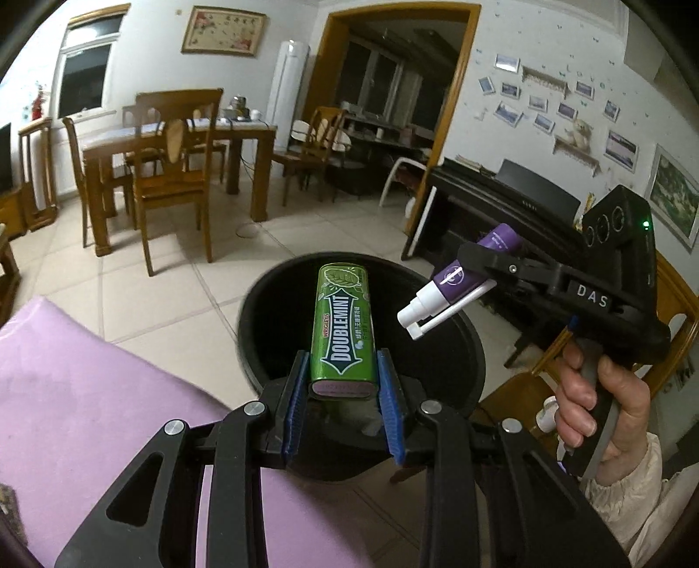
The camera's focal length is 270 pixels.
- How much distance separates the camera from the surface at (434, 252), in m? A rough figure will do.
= 2.2
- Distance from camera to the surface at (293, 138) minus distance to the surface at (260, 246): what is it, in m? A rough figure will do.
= 1.2
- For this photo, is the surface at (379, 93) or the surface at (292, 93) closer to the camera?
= surface at (292, 93)
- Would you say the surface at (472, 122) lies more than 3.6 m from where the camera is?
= no
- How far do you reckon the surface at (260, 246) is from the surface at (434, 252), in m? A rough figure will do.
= 1.4
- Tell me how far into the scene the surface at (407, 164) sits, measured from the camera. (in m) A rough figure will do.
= 3.0
